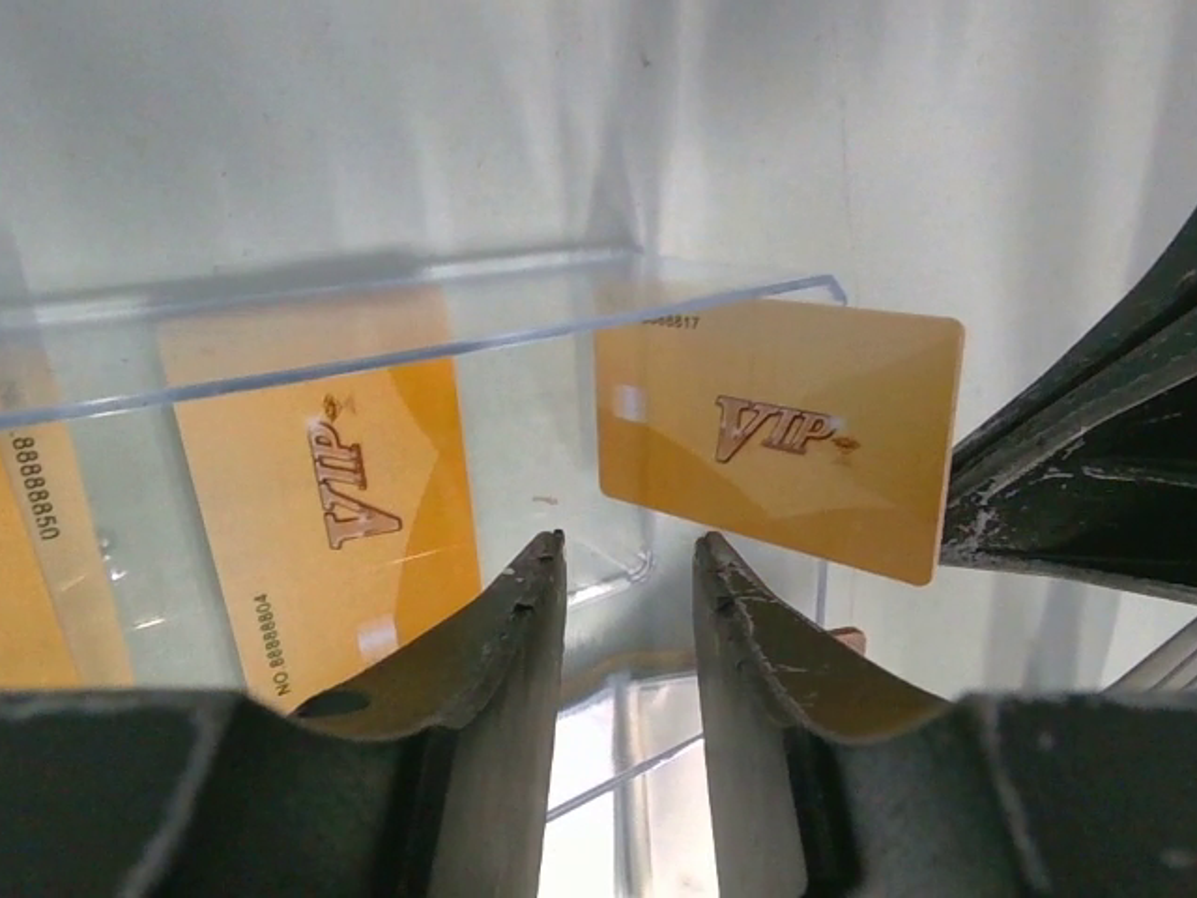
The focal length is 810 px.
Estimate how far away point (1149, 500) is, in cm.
15.6
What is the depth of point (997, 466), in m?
0.158
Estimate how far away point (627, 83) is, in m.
0.185
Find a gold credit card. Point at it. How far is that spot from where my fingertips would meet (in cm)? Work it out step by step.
Where the fingertips would meet: at (627, 553), depth ≈ 14.9 cm
Gold credit card: at (777, 403), depth ≈ 16.6 cm
Ahead = object depth - fingertip depth = 16.6 - 14.9 = 1.7 cm
Right of the fingertips ≈ 3.1 cm
Down from the fingertips ≈ -2.9 cm
Total distance = √(ahead² + right² + down²) = √(1.7² + 3.1² + (-2.9)²) = 4.6 cm
